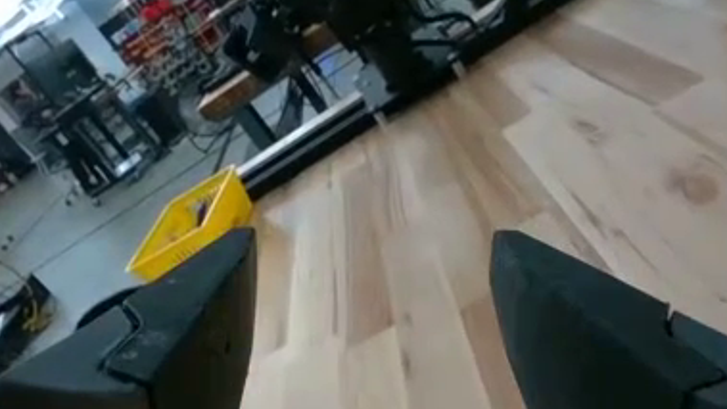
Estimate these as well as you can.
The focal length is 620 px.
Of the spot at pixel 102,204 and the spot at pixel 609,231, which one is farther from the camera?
the spot at pixel 102,204

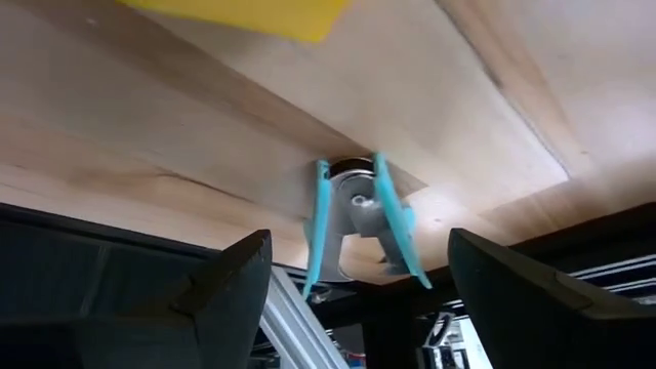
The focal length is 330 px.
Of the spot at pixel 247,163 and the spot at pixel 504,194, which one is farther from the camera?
the spot at pixel 504,194

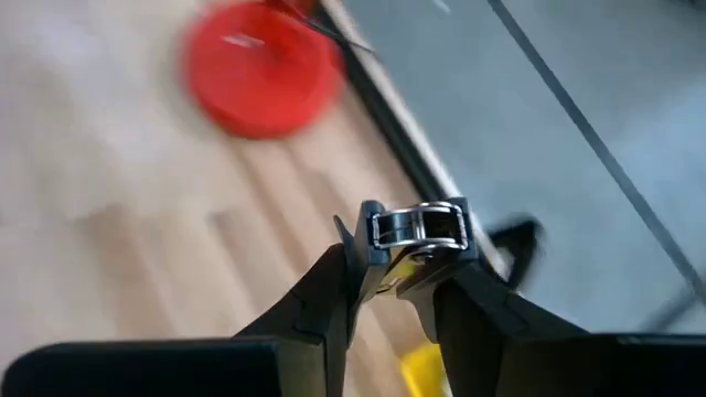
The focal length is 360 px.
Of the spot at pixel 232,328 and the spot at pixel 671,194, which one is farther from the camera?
the spot at pixel 671,194

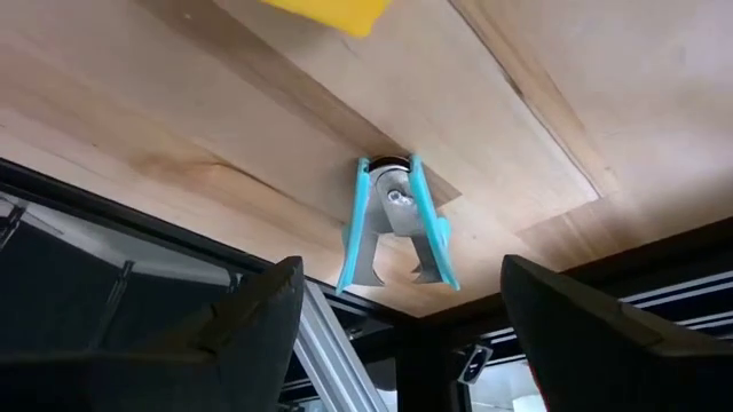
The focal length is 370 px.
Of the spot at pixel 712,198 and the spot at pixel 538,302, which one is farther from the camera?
the spot at pixel 712,198

